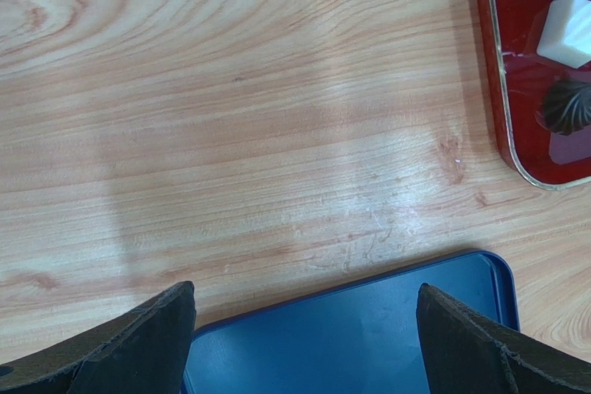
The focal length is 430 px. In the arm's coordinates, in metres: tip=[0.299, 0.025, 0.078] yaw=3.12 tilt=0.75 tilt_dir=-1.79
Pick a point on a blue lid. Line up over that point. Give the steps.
Blue lid: at (345, 367)
Spot straight below the gripper: (280, 259)
Offset right in the picture ≈ 0.036 m
Offset up in the picture ≈ -0.062 m
Picture right, in the arm's axes = (cos(yaw), sin(yaw)) = (cos(3.12), sin(3.12)) = (-1.000, 0.022)
Picture up, in the arm's axes = (-sin(yaw), cos(yaw)) = (-0.022, -1.000)
Move = offset right × picture right + offset up × picture up = 0.036 × (-1.000, 0.022) + (-0.062) × (-0.022, -1.000) = (-0.035, 0.063) m
Goal = tip + move = (0.299, 0.025) + (-0.035, 0.063) = (0.264, 0.088) m
Distance to move = √((-0.035)² + 0.063²) = 0.072 m
Lined up already (within 0.02 m)? 0.072 ≥ 0.02, so no
